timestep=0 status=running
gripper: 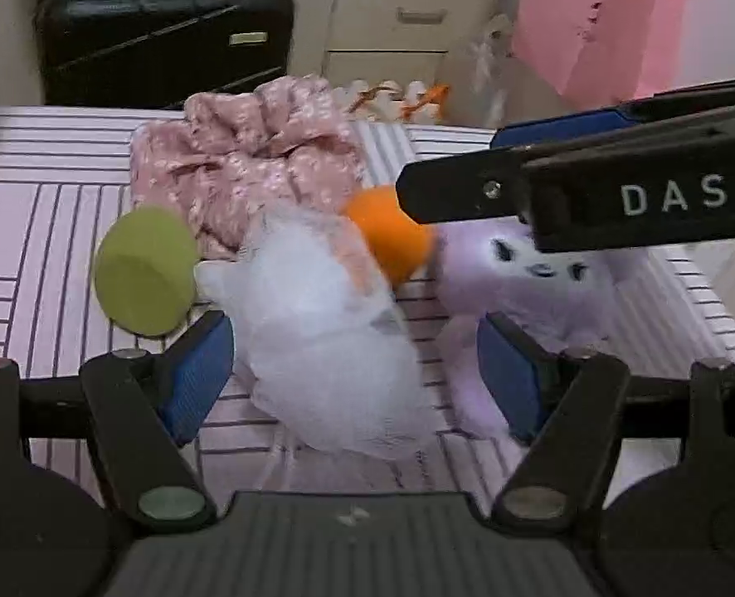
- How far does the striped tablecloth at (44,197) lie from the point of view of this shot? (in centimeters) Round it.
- about 25 centimetres
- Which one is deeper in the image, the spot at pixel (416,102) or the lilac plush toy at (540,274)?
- the spot at pixel (416,102)
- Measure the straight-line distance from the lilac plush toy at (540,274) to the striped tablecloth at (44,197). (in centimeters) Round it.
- about 22 centimetres
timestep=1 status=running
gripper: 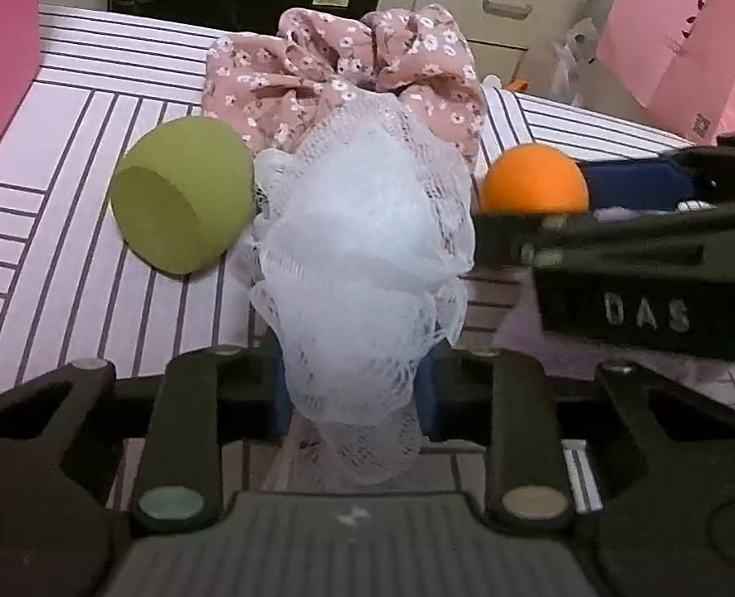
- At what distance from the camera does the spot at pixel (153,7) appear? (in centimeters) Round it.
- about 65 centimetres
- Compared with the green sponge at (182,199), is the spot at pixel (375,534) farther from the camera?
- no
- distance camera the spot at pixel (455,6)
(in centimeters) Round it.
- about 99 centimetres
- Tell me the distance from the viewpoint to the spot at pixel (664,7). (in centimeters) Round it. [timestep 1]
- about 74 centimetres
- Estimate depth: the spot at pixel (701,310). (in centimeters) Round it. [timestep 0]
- about 30 centimetres
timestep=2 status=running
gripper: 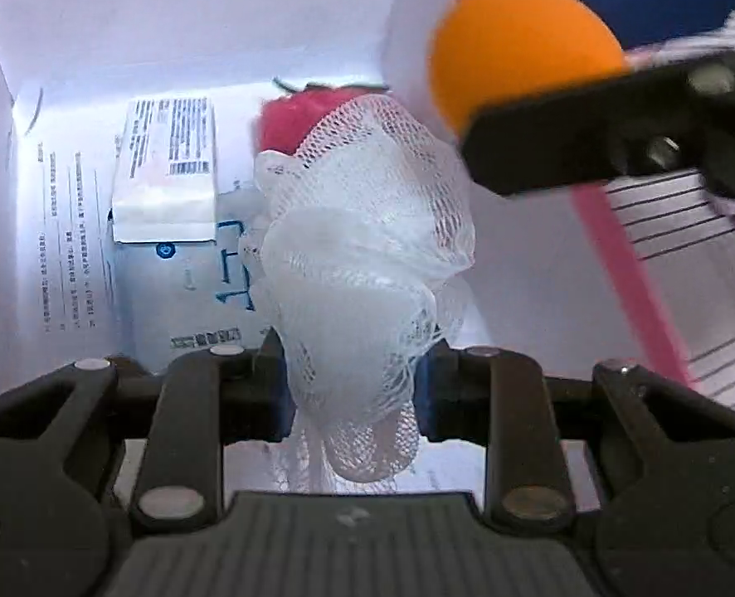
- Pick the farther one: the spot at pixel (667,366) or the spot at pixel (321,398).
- the spot at pixel (667,366)
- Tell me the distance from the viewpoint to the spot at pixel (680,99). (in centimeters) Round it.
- about 8 centimetres
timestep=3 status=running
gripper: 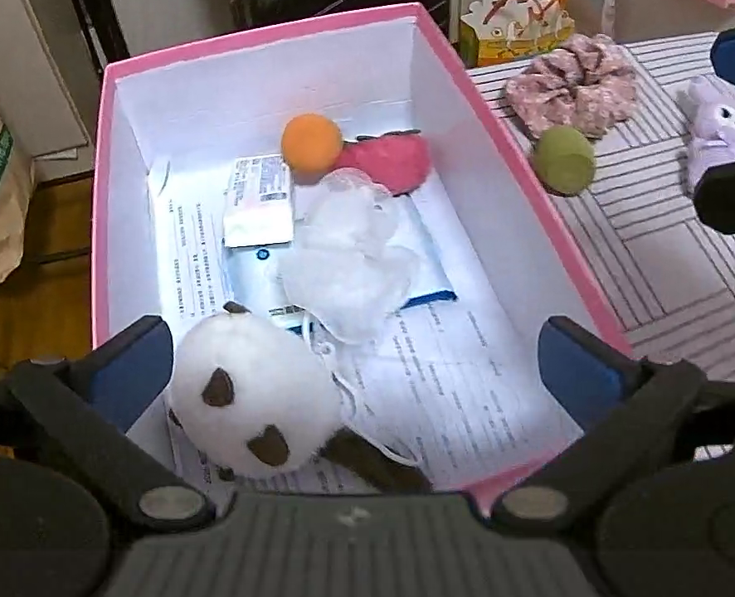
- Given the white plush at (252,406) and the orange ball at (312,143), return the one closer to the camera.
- the white plush
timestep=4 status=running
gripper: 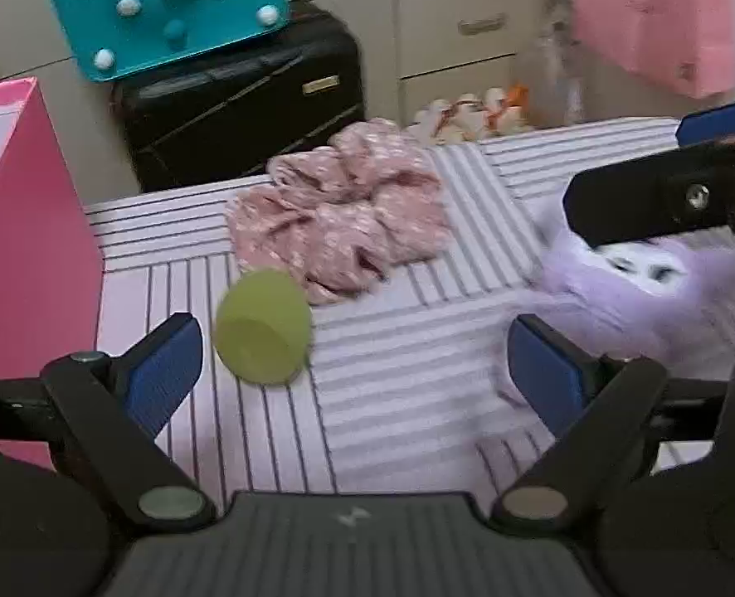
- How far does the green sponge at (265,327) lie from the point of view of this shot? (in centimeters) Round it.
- about 24 centimetres
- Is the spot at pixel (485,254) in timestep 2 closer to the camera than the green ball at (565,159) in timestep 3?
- yes
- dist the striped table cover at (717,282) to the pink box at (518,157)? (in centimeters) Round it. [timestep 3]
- about 19 centimetres
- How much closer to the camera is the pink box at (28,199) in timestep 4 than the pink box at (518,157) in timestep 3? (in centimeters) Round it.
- 7 centimetres
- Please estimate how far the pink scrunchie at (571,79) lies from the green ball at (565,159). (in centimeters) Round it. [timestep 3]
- about 9 centimetres
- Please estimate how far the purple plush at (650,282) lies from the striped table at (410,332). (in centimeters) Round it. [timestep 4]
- about 10 centimetres
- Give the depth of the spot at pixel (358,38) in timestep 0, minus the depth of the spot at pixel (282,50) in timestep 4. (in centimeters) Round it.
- 30 centimetres
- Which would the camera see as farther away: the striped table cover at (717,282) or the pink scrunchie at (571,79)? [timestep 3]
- the pink scrunchie
